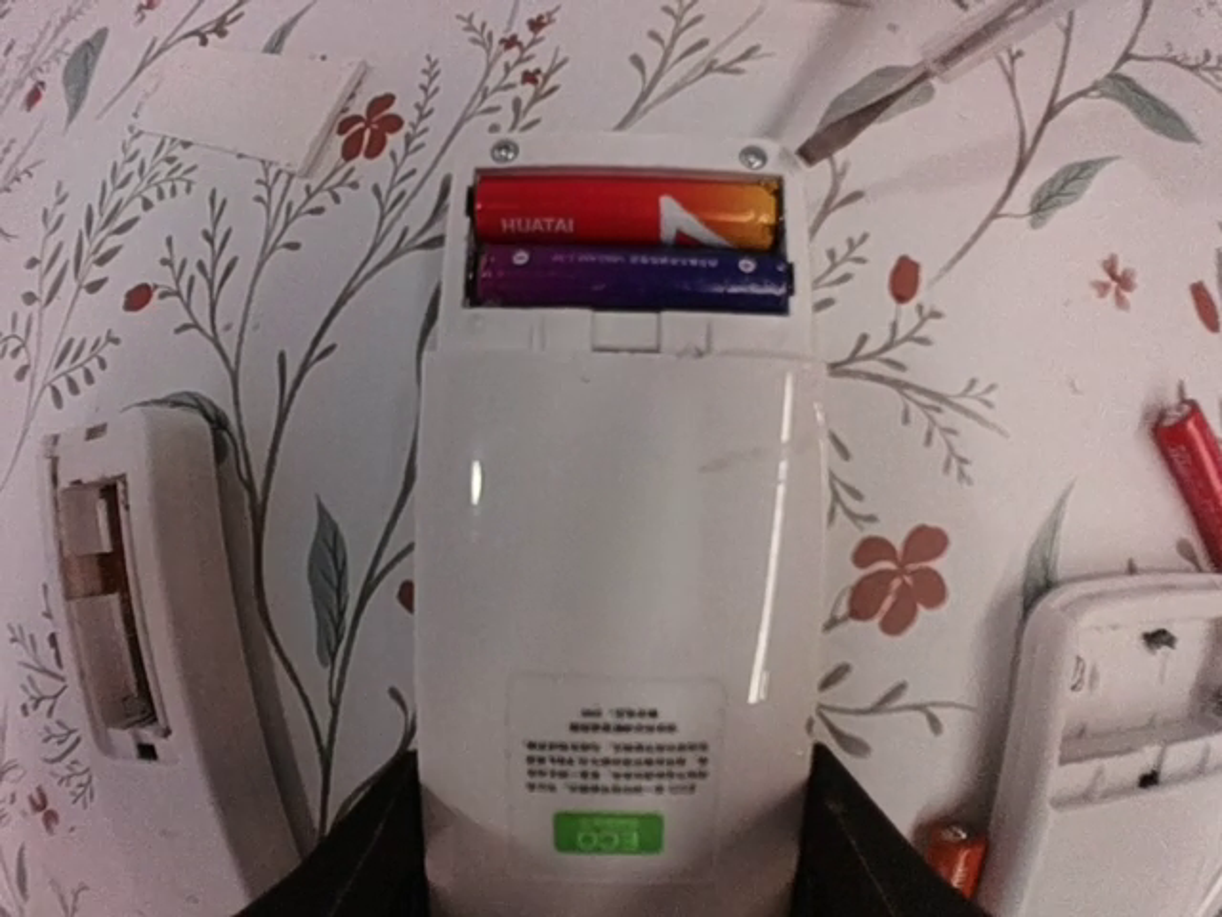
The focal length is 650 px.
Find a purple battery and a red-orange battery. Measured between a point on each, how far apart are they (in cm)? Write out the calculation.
Purple battery: pixel (516, 276), depth ≈ 8.6 cm
Red-orange battery: pixel (520, 209), depth ≈ 8.7 cm
Offset in the image plane ≈ 1.0 cm
Depth offset = 8.7 - 8.6 = 0.1 cm
Total distance = √(offset in the image plane² + depth offset²) = √(1.0² + 0.1²) = 1.0 cm
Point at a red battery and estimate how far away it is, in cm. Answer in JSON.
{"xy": [1177, 438], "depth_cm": 8.4}
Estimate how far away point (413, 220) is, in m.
0.106
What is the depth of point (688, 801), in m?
0.078
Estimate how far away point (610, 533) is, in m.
0.081
